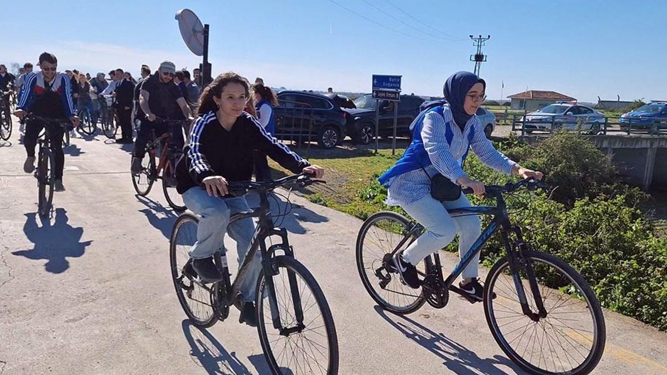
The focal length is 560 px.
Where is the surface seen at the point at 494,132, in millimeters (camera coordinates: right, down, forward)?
(7750, -2657, 26955)

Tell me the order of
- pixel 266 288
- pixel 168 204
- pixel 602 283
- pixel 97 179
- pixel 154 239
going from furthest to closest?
pixel 97 179 → pixel 168 204 → pixel 154 239 → pixel 602 283 → pixel 266 288

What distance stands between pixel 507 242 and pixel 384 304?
1366 millimetres

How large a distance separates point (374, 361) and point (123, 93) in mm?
12578

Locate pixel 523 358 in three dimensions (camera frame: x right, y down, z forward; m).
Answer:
(1.25, 1.13, 3.69)

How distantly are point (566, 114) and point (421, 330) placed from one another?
26012 mm

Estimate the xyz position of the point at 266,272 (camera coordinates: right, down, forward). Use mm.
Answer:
(-375, 482, 3150)

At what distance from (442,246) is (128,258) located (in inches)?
128

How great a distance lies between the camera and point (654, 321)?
14.7 feet

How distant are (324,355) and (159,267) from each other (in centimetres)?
272

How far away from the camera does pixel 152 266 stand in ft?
17.4

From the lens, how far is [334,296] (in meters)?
4.75

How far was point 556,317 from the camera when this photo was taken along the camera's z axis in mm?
3934

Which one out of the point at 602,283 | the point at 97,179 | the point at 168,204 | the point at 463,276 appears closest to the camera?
the point at 463,276

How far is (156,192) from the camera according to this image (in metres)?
8.52

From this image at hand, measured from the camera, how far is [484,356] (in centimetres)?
379

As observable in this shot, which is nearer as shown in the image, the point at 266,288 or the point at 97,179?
the point at 266,288

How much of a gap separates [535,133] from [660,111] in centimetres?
1149

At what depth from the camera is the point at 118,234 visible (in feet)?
20.7

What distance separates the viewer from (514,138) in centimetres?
2352

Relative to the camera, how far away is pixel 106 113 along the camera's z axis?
16204 mm

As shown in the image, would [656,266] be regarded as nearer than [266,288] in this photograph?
No

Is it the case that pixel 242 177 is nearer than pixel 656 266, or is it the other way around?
pixel 242 177
